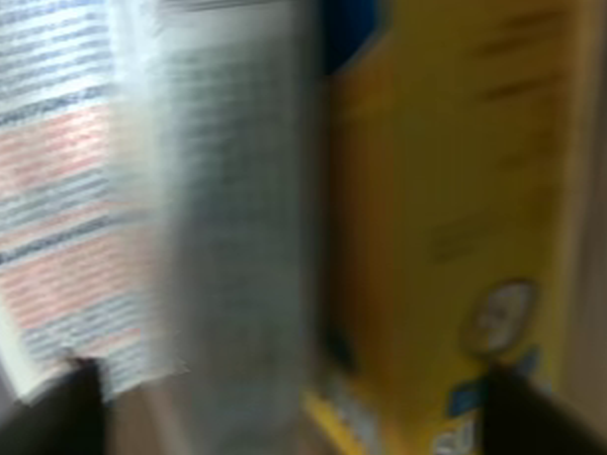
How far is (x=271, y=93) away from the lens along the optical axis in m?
0.077

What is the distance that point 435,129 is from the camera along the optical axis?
8.1 cm

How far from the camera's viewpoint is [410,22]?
72 millimetres

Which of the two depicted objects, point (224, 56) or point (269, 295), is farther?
point (269, 295)

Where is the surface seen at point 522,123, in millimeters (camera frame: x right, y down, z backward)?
(30, -14, -88)

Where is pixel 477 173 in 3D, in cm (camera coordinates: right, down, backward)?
(2.4, -0.8, -8.9)

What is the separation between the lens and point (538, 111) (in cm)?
8.8

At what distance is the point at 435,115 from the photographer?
80mm

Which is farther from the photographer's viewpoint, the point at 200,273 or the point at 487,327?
the point at 487,327

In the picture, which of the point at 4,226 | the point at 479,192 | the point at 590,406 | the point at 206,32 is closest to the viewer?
the point at 206,32

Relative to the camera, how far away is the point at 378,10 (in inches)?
2.75

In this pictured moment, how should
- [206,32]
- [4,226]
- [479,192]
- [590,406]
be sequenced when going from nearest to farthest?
[206,32] < [479,192] < [4,226] < [590,406]

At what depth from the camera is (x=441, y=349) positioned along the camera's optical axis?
0.106m

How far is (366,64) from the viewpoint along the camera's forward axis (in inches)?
2.93

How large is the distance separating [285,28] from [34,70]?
0.086 m

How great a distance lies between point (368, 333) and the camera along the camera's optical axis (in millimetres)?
102

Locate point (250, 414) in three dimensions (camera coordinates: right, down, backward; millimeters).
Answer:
(-8, 29, -103)

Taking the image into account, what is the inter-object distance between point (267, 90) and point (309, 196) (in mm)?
18

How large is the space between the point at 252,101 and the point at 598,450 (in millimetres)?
54

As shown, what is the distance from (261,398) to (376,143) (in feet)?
0.152

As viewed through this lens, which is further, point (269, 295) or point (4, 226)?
point (4, 226)

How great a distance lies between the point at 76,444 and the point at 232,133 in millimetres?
43

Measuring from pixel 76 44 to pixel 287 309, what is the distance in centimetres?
8.2
